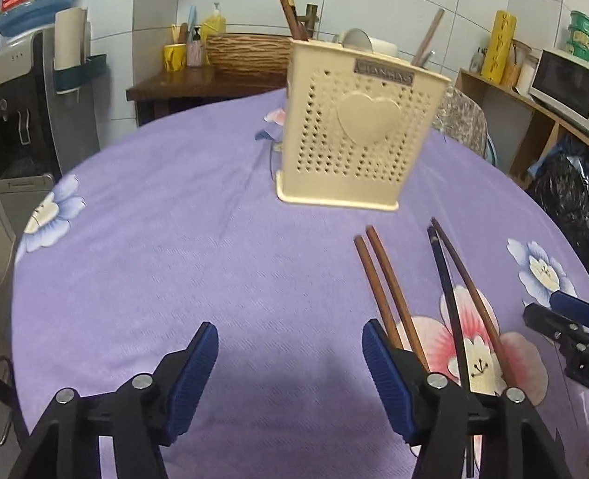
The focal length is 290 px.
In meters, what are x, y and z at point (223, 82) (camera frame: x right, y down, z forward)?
(-0.197, -0.444, 0.702)

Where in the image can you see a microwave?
[579,86]

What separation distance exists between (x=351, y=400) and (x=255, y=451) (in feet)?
0.208

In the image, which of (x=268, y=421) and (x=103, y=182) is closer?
(x=268, y=421)

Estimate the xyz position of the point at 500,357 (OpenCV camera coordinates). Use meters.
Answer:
(0.170, 0.094, 0.174)

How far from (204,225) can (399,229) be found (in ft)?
0.616

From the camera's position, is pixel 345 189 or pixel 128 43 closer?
pixel 345 189

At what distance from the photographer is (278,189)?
0.290 metres

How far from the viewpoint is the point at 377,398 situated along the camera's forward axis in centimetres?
14.9

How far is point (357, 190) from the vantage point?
281 millimetres

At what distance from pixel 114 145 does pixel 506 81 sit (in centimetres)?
136.9

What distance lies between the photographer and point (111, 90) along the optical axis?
0.685m

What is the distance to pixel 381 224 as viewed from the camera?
0.911 feet

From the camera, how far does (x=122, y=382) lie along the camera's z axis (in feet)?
0.428

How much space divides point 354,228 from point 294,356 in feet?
0.466

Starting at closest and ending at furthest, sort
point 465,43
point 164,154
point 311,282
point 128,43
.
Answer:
1. point 311,282
2. point 164,154
3. point 128,43
4. point 465,43

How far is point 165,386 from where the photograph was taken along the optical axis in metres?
0.071

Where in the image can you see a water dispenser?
(18,116)

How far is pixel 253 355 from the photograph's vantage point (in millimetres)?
161
